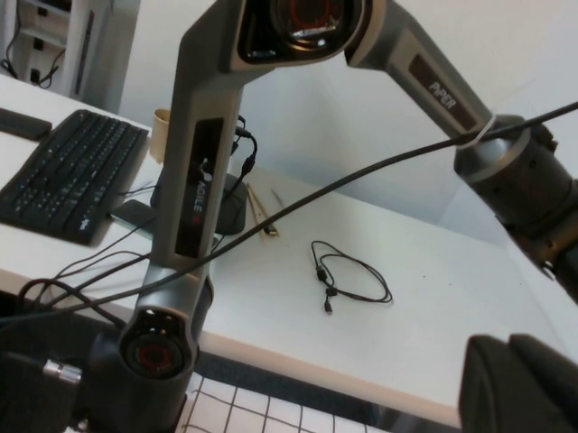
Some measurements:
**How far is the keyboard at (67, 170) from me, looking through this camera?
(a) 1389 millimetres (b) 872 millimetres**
b

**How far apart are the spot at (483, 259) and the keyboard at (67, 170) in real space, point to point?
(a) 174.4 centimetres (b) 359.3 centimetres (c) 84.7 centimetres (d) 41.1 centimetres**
c

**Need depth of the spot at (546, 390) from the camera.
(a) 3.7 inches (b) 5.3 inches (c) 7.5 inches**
a

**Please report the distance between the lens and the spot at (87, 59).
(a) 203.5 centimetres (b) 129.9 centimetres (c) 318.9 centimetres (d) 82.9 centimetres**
a

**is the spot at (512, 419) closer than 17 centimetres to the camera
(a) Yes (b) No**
a

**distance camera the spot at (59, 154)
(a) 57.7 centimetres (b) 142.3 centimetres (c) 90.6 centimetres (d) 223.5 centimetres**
c

